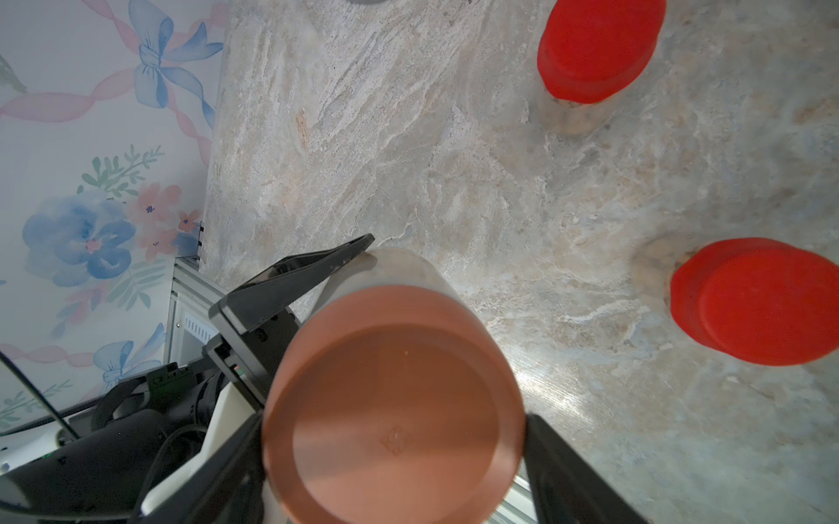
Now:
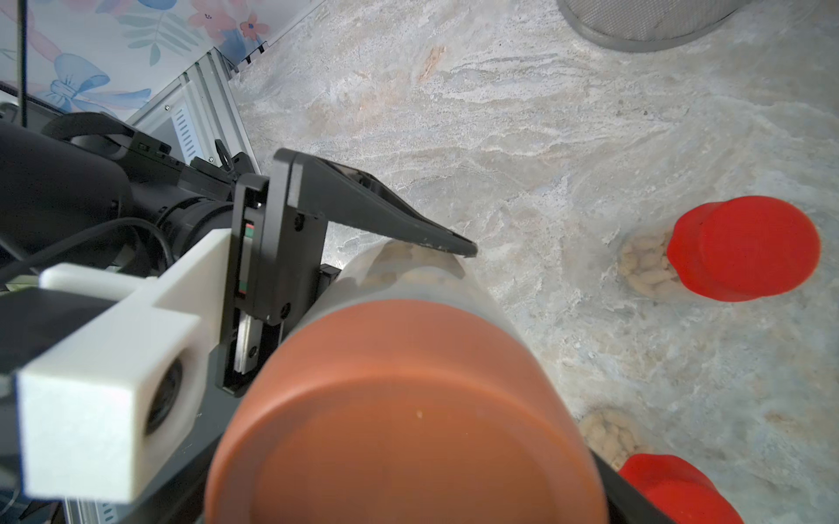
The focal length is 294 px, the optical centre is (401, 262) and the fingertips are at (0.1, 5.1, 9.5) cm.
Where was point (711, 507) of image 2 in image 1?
[768, 263]
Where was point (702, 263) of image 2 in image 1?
[576, 78]
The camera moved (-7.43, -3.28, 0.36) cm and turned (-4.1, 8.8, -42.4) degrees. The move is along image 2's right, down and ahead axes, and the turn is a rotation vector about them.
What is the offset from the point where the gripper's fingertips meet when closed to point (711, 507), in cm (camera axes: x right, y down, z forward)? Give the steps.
Match in image 1: (768, 263)
Lens distortion: small
Corrected for the turn = (768, 263) rotated by (4.1, -8.8, 42.4) degrees = (596, 438)
Disparity in x = 596 - 711 = -115 px
Pixels from centre = 596 - 401 = 195 px
Depth = (focal length * move right - pixels from centre * move ahead) / disparity = (294 * (-7.43) - 195 * 0.36) / (-115) = (-2184.42 - 70.2) / (-115) = -2254.62 / (-115) = 19.6 cm
Right of the camera: about 20.7 cm
Down from the camera: about 15.2 cm
From the fingertips = (right, down, depth) - fingertips = (20.7, 15.2, 19.6) - (0.1, 5.1, 9.5) = (20.6, 10.1, 10.1) cm
Between the fingers? no
